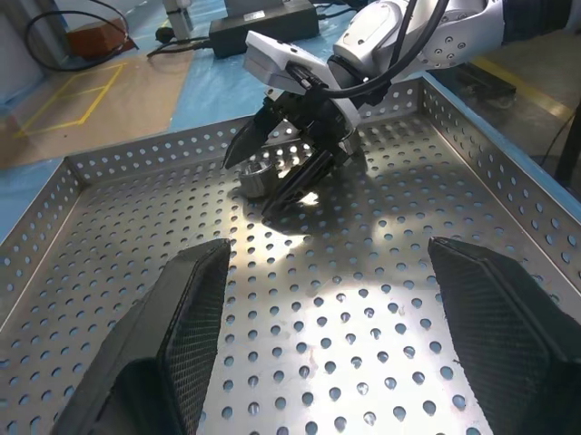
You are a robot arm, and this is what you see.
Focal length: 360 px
Is point 374,234 at less than 500mm from the camera? Answer: Yes
Is point 309,40 at less than 300mm from the camera? Answer: No
Is point 129,261 at less than 180mm from the camera? Answer: No
Is point 396,355 at less than 100mm from the camera? Answer: No
Is point 176,162 at less than 500mm from the camera? Answer: Yes
